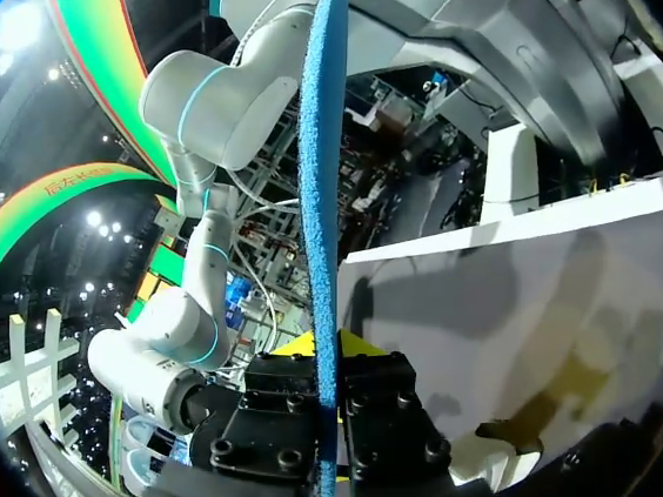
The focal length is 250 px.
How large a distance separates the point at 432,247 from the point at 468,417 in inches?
13.68

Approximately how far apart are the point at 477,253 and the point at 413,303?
0.16 m

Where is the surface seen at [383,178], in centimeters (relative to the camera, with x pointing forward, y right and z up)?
(312.1, 68.1, 92.2)

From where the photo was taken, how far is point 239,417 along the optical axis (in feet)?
0.19

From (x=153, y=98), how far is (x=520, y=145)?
0.91m

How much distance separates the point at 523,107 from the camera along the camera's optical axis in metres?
0.36

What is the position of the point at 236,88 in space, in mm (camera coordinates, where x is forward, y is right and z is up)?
(228, -111, 182)

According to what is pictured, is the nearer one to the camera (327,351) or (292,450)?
(292,450)

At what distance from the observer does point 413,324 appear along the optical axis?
1.402 feet

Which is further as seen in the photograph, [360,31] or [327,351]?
[360,31]

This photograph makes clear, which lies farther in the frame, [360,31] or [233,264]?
[233,264]

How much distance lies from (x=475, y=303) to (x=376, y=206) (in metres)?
2.94

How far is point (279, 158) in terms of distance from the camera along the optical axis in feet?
7.46

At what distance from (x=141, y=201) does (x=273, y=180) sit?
524.0cm

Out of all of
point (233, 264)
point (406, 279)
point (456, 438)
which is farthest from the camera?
point (233, 264)

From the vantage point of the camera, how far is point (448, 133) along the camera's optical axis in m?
1.81

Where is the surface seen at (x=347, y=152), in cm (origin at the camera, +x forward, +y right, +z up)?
(258.6, 16.9, 105.5)

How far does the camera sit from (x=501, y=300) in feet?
0.90

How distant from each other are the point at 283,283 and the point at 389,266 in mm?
1860

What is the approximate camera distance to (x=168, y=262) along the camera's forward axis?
18.124 ft

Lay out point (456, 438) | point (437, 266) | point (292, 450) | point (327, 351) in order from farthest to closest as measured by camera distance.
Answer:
point (437, 266)
point (456, 438)
point (327, 351)
point (292, 450)

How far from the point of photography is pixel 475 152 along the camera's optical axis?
50.50 inches

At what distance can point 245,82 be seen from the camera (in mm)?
231
